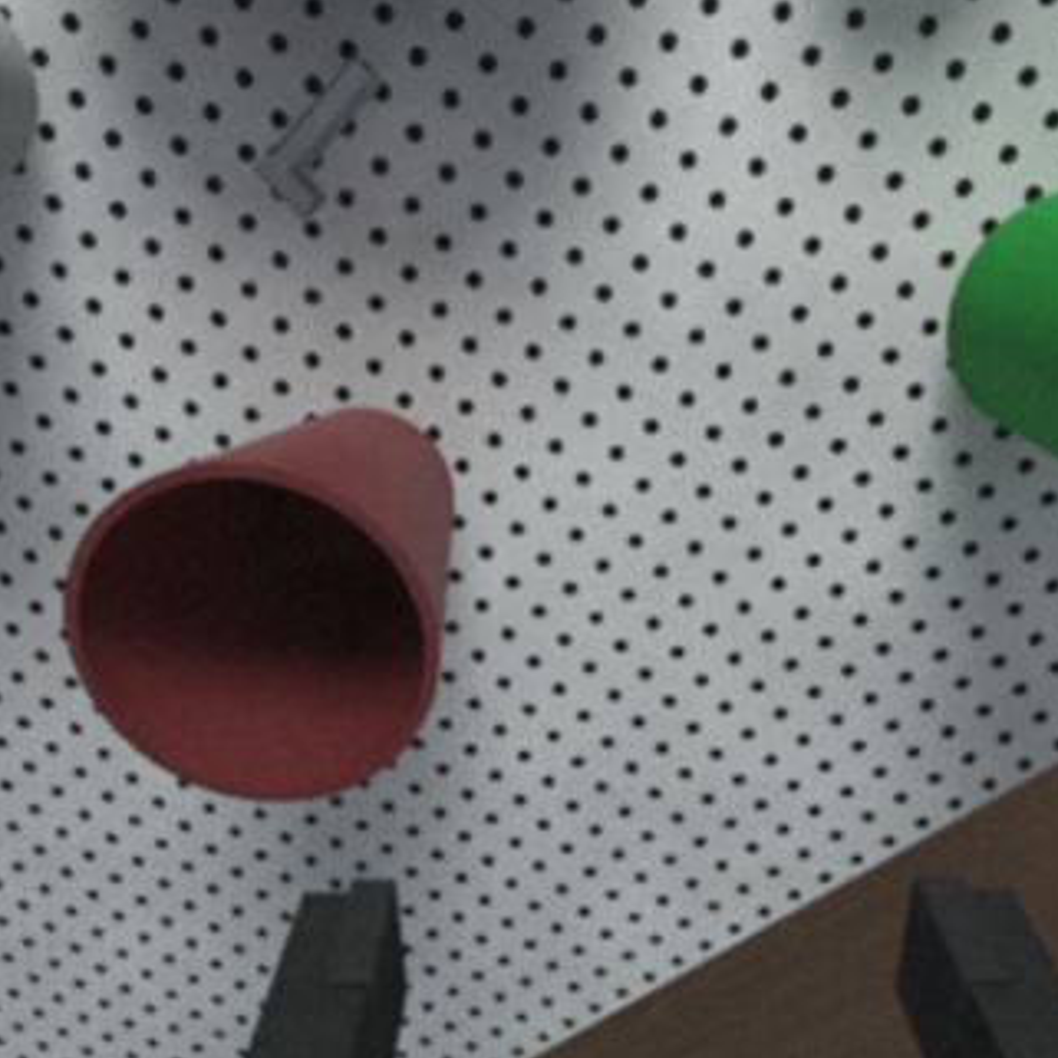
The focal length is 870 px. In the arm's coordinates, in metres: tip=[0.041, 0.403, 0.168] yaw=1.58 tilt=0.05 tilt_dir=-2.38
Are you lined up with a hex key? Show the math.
Hex key: pixel (314, 136)
Where the gripper would land: (620, 518)
Error right in the image ≈ -0.080 m
Error up in the image ≈ 0.109 m
Image right, in the arm's axes = (cos(yaw), sin(yaw)) = (cos(1.58), sin(1.58)) = (-0.009, 1.000)
Image up, in the arm's axes = (-sin(yaw), cos(yaw)) = (-1.000, -0.009)
Move = error right · image right + error up · image up = -0.080 · (-0.009, 1.000) + 0.109 · (-1.000, -0.009) = (-0.108, -0.081) m
Target = tip + move = (0.041, 0.403) + (-0.108, -0.081) = (-0.067, 0.322) m
Length of the move = √((-0.108)² + (-0.081)²) = 0.135 m
Lined up (within 0.02 m)? 0.135 ≥ 0.02, so no
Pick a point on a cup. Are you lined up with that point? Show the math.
Cup: pixel (271, 608)
Where the gripper would land: (620, 518)
Error right in the image ≈ -0.096 m
Error up in the image ≈ -0.013 m
Image right, in the arm's axes = (cos(yaw), sin(yaw)) = (cos(1.58), sin(1.58)) = (-0.009, 1.000)
Image up, in the arm's axes = (-sin(yaw), cos(yaw)) = (-1.000, -0.009)
Move = error right · image right + error up · image up = -0.096 · (-0.009, 1.000) + (-0.013) · (-1.000, -0.009) = (0.014, -0.096) m
Target = tip + move = (0.041, 0.403) + (0.014, -0.096) = (0.055, 0.307) m
Length of the move = √(0.014² + (-0.096)²) = 0.097 m
Lined up (within 0.02 m)? 0.097 ≥ 0.02, so no
